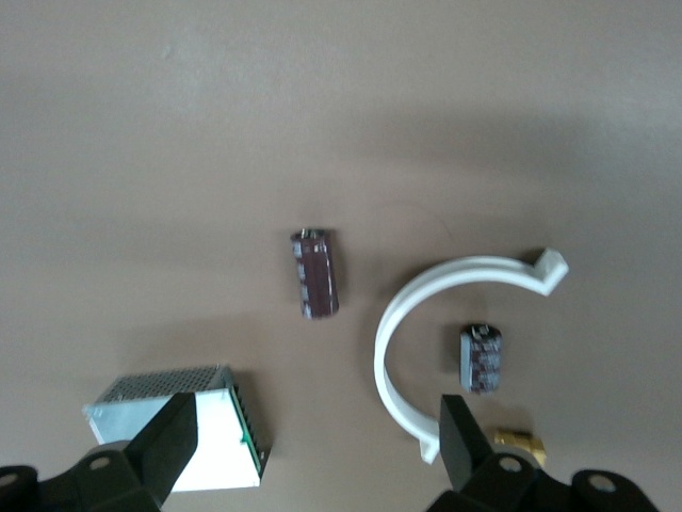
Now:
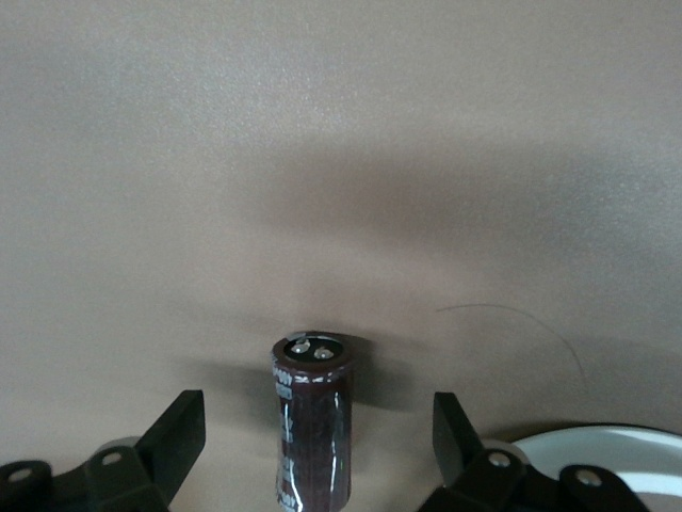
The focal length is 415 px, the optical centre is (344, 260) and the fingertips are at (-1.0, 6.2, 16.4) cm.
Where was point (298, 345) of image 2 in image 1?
[302, 234]
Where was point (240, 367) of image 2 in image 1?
[273, 259]
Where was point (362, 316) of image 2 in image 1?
[333, 217]
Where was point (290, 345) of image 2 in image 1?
[298, 235]
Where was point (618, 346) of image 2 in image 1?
[464, 215]
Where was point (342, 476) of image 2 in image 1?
[332, 297]
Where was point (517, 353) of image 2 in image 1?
[414, 227]
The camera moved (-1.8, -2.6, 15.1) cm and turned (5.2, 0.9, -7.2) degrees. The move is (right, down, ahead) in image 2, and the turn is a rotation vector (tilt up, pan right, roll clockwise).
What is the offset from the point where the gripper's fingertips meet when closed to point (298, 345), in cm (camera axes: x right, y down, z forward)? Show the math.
In image 1: (302, 234)
Lens distortion: small
Corrected for the turn = (302, 234) rotated by (-5.2, -0.9, 7.2) degrees = (297, 266)
Parallax in y = 266 − 345 = -79 px
Pixels from centre = 266 − 260 = 6 px
Depth = (focal length × move down − pixels from centre × move ahead) / parallax = (415 × (-2.6) − 6 × 15.1) / (-79) = (-1079 − 90.6) / (-79) = -1169.6 / (-79) = 14.8 cm
Right of the camera = (x − centre x) × depth / focal length = (298 − 344) × 14.8 / 415 = -1.6 cm
Down from the camera = (y − centre y) × depth / focal length = (345 − 260) × 14.8 / 415 = 3.0 cm
Offset = (right, down, depth) − fingertips = (-1.6, 3.0, 14.8) − (-1.0, 6.2, 16.4) = (-0.6, -3.2, -1.6) cm
Between the fingers? no
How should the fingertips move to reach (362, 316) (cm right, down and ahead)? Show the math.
In image 1: (333, 217)
Lens distortion: small
Corrected for the turn = (333, 217) rotated by (-5.2, -0.9, 7.2) degrees = (330, 253)
Parallax in y = 253 − 316 = -63 px
Pixels from centre = 253 − 260 = -7 px
Depth = (focal length × move down − pixels from centre × move ahead) / parallax = (415 × (-2.6) − (-7) × 15.1) / (-63) = (-1079 − (-105.7)) / (-63) = -973.3 / (-63) = 15.4 cm
Right of the camera = (x − centre x) × depth / focal length = (362 − 344) × 15.4 / 415 = 0.7 cm
Down from the camera = (y − centre y) × depth / focal length = (316 − 260) × 15.4 / 415 = 2.1 cm
Offset = (right, down, depth) − fingertips = (0.7, 2.1, 15.4) − (-1.0, 6.2, 16.4) = (1.7, -4.1, -1.0) cm
Between the fingers? no
